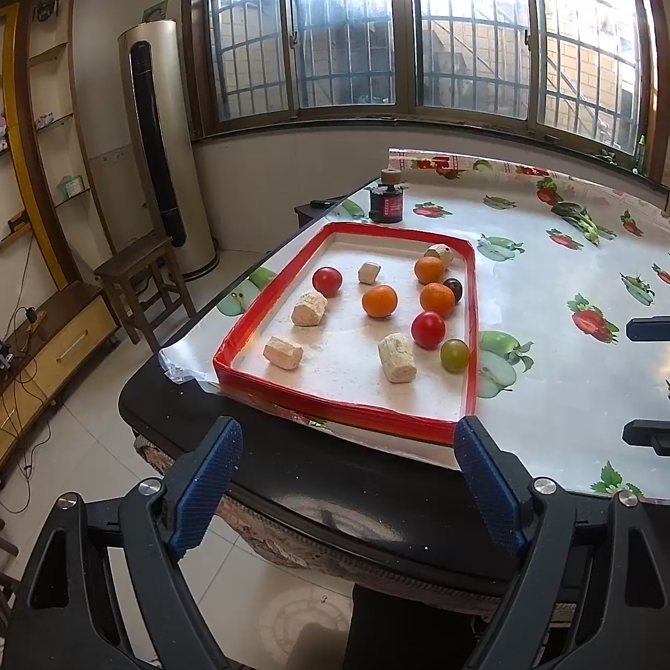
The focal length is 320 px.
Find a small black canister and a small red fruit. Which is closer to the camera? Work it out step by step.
Small black canister: pixel (387, 197), depth ≈ 49.3 cm
Small red fruit: pixel (428, 329), depth ≈ 27.3 cm
Compare the depths: 27.3 < 49.3
Closer: small red fruit
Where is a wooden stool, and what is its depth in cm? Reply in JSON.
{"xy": [141, 256], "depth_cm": 124.4}
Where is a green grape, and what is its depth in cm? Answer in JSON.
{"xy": [454, 352], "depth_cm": 25.6}
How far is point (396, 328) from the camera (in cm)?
30.9
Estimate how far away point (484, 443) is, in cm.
9.1
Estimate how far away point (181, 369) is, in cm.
25.8
